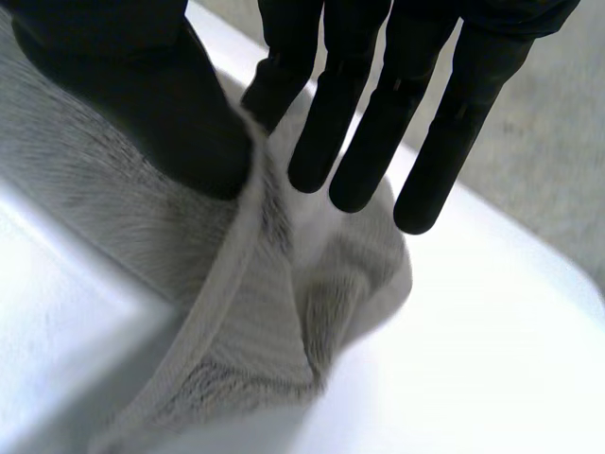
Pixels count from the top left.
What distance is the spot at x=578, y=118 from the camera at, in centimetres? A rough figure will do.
About 50 cm.
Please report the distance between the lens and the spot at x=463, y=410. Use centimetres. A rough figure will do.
Depth: 22 cm.
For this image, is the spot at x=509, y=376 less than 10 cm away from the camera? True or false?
false
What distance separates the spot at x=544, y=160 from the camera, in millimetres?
Looks like 539 mm.
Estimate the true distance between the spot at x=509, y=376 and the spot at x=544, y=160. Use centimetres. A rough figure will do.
I'd say 40 cm.
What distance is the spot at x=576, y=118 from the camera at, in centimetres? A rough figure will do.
Looks like 51 cm.
